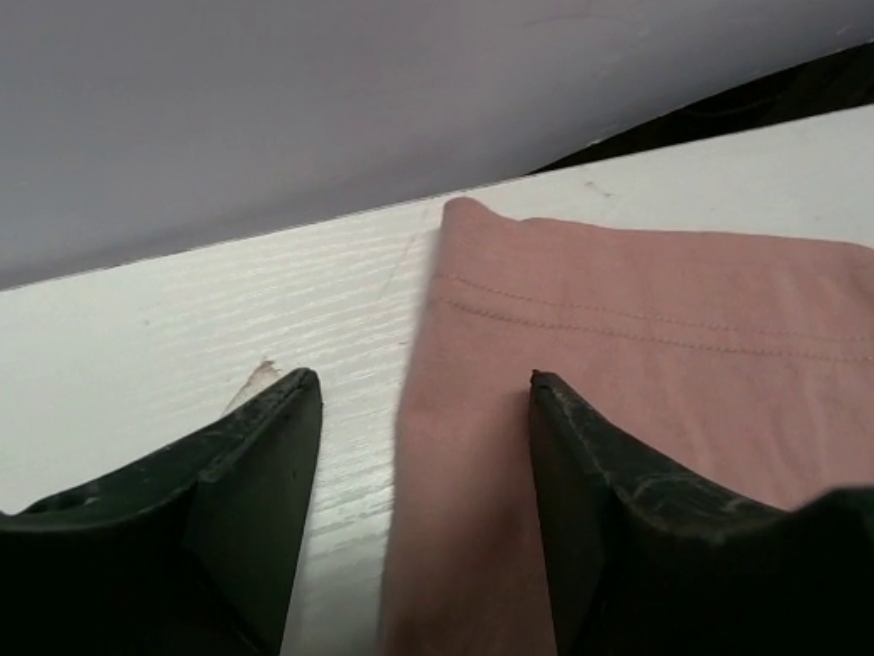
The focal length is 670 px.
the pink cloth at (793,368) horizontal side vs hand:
Right.
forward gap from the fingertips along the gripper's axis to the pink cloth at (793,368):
16 mm.
